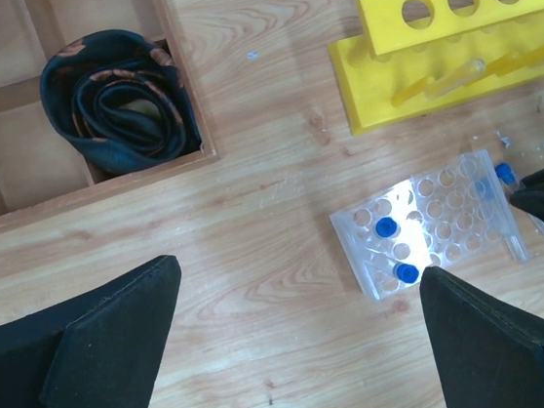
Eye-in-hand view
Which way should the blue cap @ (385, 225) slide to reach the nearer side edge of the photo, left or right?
Right
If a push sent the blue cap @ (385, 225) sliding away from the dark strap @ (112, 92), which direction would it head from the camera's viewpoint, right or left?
Right
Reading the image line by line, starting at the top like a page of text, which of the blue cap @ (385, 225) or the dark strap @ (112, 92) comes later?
The blue cap
